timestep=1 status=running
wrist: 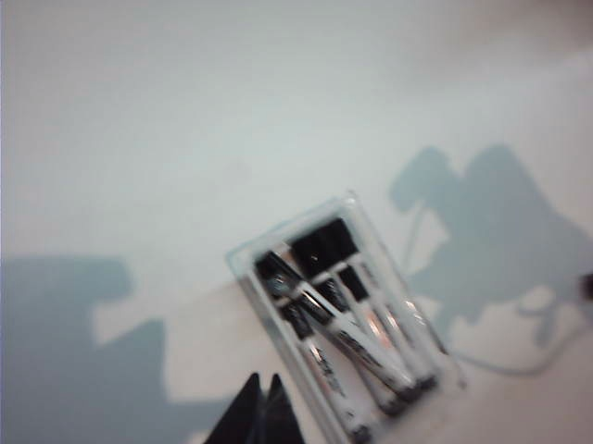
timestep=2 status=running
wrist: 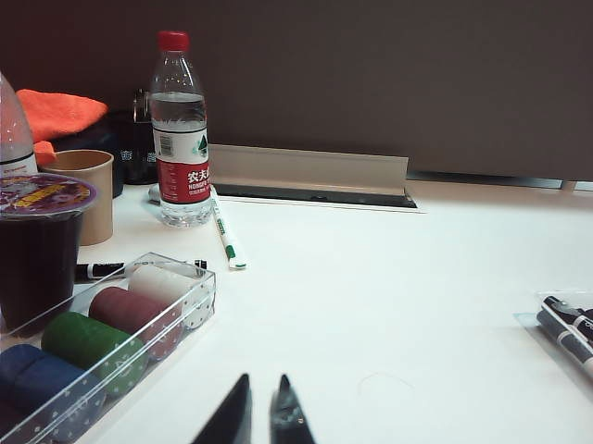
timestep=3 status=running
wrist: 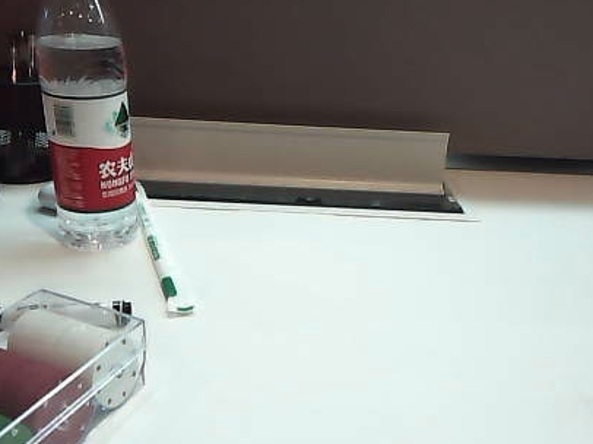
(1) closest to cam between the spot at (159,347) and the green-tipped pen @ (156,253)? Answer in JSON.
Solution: {"answer": "spot at (159,347)"}
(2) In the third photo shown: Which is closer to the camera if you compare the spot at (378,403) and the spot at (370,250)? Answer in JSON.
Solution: {"answer": "spot at (378,403)"}
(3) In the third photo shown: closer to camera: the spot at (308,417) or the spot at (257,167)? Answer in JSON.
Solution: {"answer": "spot at (308,417)"}
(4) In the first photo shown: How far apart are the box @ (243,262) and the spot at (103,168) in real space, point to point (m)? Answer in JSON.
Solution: {"answer_m": 0.117}
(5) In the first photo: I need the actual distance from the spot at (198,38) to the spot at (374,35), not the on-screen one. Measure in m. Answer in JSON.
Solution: {"answer_m": 0.170}
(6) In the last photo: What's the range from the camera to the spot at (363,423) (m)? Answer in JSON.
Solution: {"answer_m": 0.359}
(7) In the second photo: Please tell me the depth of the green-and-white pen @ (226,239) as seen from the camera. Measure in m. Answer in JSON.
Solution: {"answer_m": 0.504}
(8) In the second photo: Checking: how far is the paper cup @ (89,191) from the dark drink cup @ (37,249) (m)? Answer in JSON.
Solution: {"answer_m": 0.059}
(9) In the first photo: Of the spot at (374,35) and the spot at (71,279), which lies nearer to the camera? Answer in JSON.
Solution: {"answer": "spot at (71,279)"}
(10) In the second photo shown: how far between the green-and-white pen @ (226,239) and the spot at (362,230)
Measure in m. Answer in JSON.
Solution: {"answer_m": 0.183}
